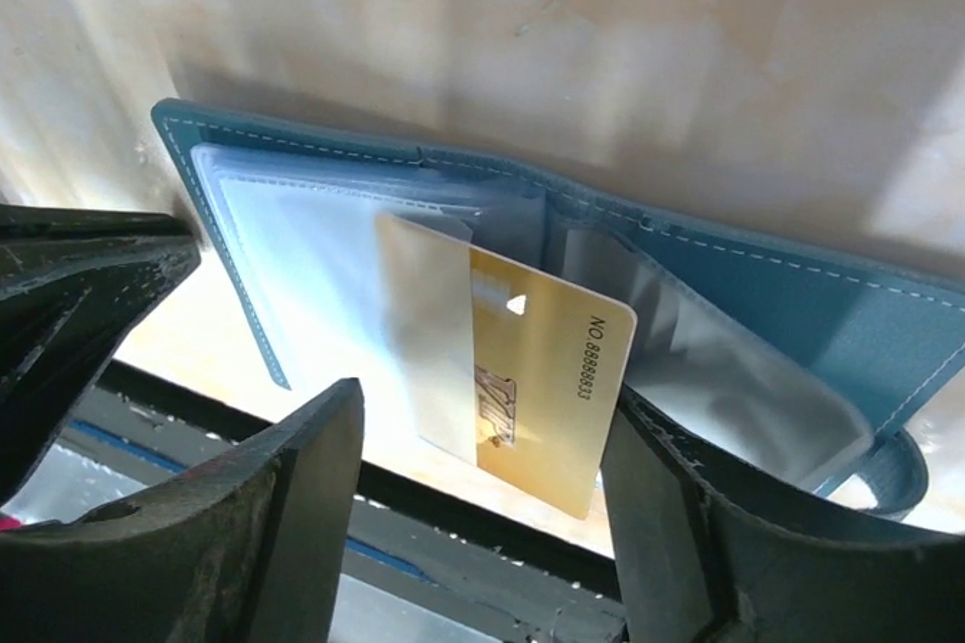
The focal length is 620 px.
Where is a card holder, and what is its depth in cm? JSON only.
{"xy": [878, 326], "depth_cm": 10.5}
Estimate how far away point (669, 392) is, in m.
0.127
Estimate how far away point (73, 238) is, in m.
0.137
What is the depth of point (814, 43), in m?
0.083
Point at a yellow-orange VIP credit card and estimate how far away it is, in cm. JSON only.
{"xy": [547, 340], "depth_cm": 11.8}
